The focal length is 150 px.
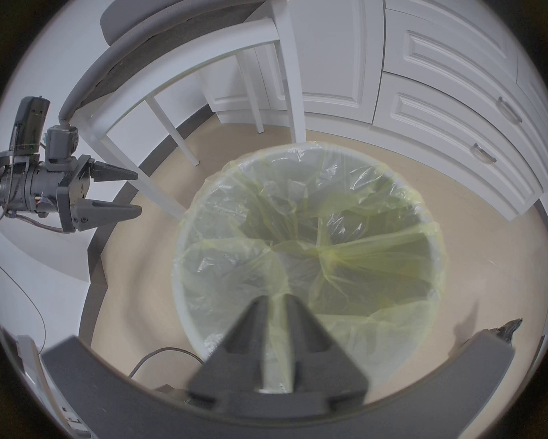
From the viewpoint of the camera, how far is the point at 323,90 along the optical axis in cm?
37.1

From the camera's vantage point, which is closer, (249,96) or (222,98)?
(249,96)

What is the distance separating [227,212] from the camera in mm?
153

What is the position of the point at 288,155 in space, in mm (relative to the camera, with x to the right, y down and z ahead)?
(16, -69, 151)

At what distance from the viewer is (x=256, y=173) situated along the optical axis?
0.519ft

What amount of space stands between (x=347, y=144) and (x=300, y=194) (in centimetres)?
45.8

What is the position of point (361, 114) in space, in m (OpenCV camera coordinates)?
(0.283, -0.340, 0.375)

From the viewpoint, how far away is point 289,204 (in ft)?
0.574

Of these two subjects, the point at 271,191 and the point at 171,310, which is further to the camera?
the point at 171,310

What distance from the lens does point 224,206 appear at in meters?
0.152

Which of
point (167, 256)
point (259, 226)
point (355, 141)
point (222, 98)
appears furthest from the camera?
point (222, 98)

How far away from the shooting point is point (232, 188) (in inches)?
6.11

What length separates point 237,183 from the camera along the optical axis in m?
0.156

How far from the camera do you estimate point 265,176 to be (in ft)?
0.526

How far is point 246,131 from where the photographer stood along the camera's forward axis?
64.3 cm

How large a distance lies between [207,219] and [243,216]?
0.040 m

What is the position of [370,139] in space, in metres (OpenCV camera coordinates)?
(0.344, -0.289, 0.434)

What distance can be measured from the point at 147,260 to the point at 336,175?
2.059 ft

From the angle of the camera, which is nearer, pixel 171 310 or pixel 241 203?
pixel 241 203

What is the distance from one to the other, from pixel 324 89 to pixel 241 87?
349 millimetres

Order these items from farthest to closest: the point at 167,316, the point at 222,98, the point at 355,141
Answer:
the point at 222,98, the point at 355,141, the point at 167,316

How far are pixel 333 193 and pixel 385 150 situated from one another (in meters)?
0.483

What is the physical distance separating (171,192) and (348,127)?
754 mm
